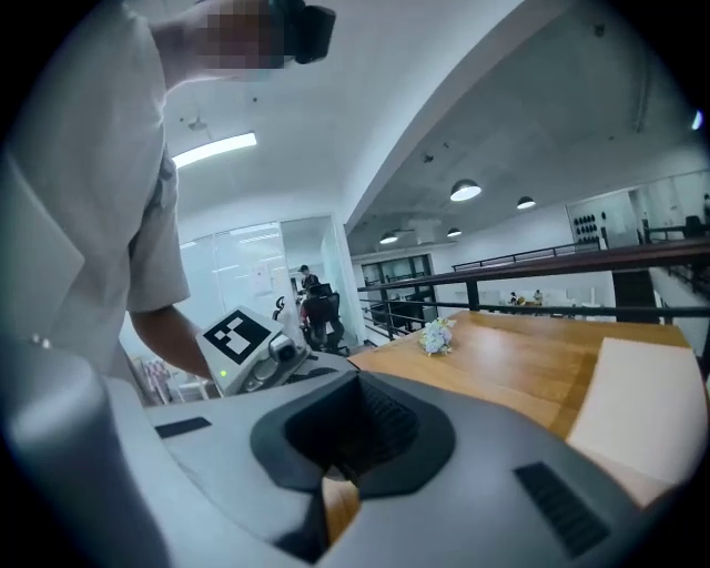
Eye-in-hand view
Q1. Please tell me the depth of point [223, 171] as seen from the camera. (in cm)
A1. 204.6

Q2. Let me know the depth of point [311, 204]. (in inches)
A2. 103.3

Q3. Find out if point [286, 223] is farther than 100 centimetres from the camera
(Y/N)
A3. Y.

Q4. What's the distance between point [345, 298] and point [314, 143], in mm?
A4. 2661

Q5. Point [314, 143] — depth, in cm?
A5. 217.9

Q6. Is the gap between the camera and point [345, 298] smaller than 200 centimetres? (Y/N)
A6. N.

